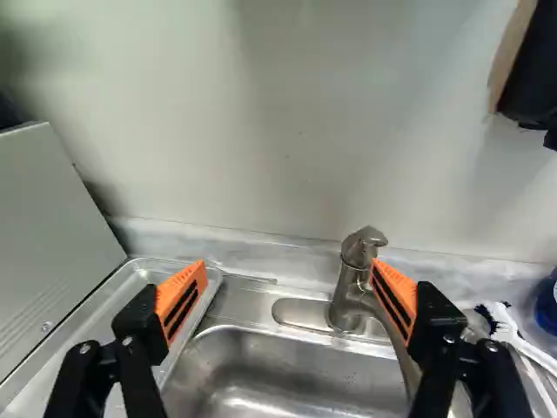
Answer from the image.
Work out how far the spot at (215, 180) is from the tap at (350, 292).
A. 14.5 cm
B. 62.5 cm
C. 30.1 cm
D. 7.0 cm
C. 30.1 cm

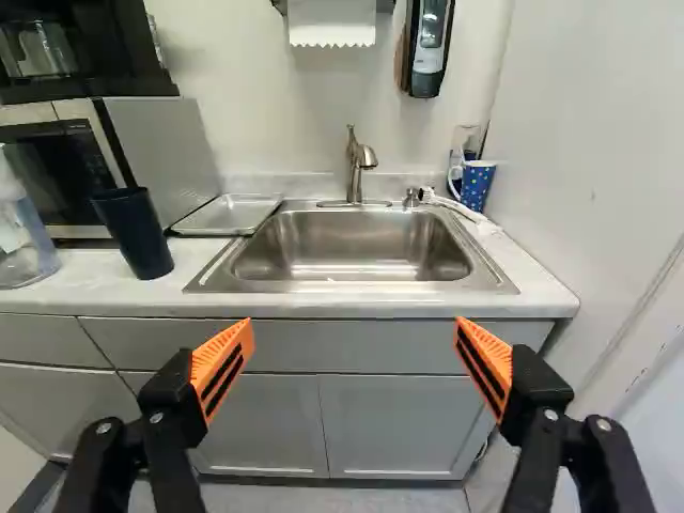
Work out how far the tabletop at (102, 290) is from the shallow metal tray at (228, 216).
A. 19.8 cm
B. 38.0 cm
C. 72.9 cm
B. 38.0 cm

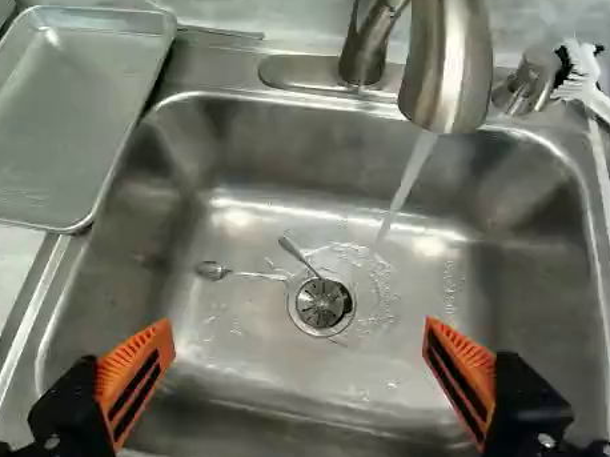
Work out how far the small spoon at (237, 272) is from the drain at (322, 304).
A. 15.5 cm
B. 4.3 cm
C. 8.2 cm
A. 15.5 cm

